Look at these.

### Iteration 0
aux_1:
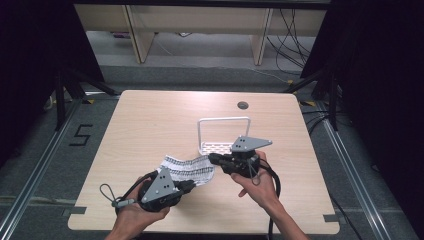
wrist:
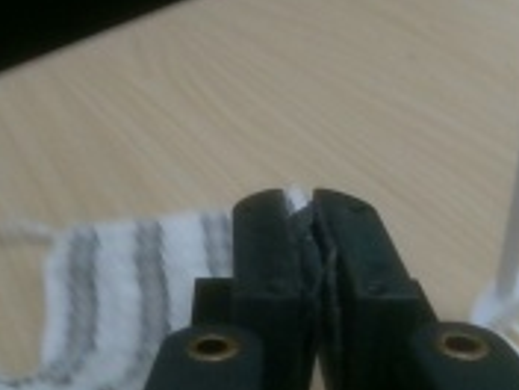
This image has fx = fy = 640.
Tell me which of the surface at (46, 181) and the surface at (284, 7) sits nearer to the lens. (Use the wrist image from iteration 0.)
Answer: the surface at (46, 181)

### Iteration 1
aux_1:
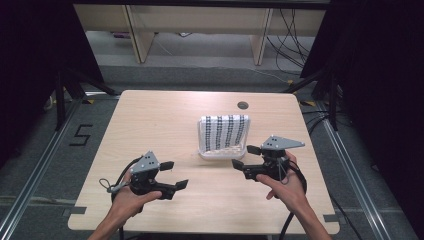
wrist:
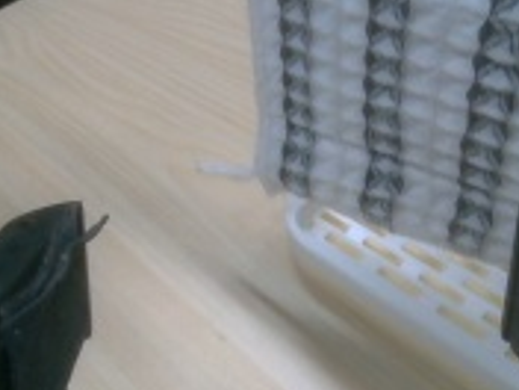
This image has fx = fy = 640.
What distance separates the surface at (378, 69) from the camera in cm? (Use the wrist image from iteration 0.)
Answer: roughly 43.7 cm
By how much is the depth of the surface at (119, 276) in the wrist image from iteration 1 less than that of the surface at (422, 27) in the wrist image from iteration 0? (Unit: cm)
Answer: 14.7 cm
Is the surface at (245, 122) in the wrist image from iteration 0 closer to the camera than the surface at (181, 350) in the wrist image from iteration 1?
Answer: no
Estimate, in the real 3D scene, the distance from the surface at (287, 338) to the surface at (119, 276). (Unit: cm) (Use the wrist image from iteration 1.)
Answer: roughly 9.3 cm
